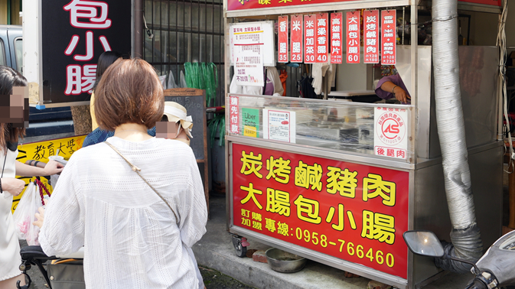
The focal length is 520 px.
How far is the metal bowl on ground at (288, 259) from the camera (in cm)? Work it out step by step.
Endpoints: (265, 251), (304, 266)
Actual size ≈ 35.3 cm
Apparent size = √((304 - 265)² + (266 - 251)²) = 42 px
Depth = focal length · actual size / apparent size = 520 · 35.3 / 42 = 437.0 cm
